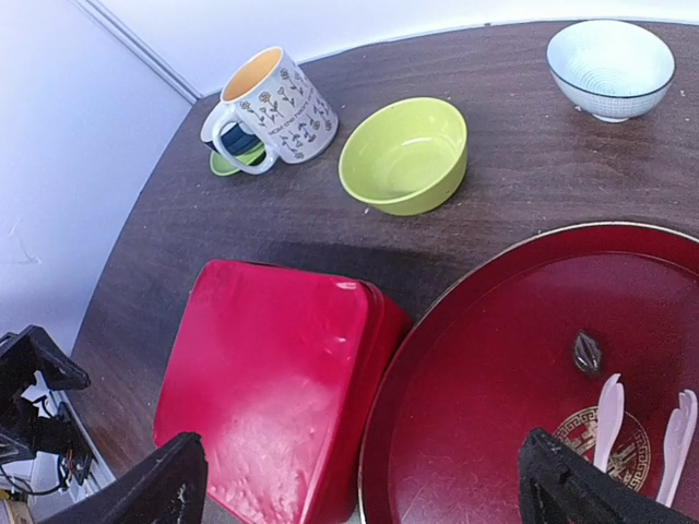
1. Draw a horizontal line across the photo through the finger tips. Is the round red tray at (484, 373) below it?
no
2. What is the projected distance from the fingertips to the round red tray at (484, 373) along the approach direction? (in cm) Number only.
11.7
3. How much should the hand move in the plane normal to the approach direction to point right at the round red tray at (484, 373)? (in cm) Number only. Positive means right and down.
(+8.4, +7.5)
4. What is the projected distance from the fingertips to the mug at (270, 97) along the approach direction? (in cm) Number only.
31.7
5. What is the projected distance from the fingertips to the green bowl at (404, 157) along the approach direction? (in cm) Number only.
28.2
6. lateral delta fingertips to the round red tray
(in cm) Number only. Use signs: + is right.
+8.4
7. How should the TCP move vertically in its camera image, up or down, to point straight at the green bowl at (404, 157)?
up
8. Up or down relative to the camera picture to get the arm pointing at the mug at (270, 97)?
up
